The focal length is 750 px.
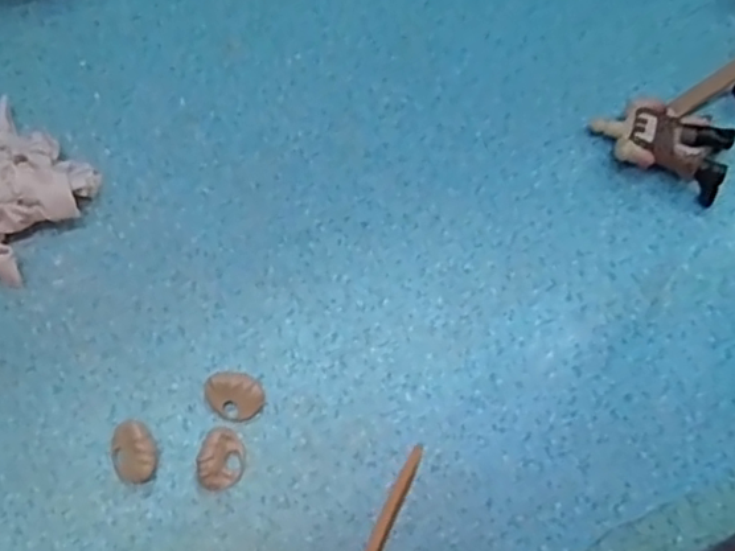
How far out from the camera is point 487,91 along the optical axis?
362 mm

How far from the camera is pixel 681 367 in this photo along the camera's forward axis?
330 mm

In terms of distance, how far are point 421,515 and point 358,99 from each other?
18.8 centimetres

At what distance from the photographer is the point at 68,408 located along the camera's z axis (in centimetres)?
30.1

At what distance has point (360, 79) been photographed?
35.5 centimetres

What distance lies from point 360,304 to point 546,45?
0.159 m

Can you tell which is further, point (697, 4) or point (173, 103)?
point (697, 4)

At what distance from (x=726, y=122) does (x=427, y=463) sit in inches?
8.58

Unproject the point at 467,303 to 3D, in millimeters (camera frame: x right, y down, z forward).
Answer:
(43, 12, 331)

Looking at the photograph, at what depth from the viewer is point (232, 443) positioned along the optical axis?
0.301 meters

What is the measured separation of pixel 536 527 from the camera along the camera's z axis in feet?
1.011

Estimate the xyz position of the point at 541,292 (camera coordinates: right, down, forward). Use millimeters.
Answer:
(75, 8, 335)

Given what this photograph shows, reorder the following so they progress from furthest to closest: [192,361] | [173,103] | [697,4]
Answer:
1. [697,4]
2. [173,103]
3. [192,361]

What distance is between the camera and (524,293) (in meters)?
0.335

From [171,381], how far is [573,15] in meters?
0.260

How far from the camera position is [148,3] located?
1.164 ft

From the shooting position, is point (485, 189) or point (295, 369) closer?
point (295, 369)

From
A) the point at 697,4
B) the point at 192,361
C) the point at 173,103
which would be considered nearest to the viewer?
the point at 192,361

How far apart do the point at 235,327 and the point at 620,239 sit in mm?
175

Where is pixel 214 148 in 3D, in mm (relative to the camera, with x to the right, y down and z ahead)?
(-70, -58, 338)

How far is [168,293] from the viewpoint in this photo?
0.318m

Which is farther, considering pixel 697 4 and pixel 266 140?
pixel 697 4

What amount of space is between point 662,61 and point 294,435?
0.820ft
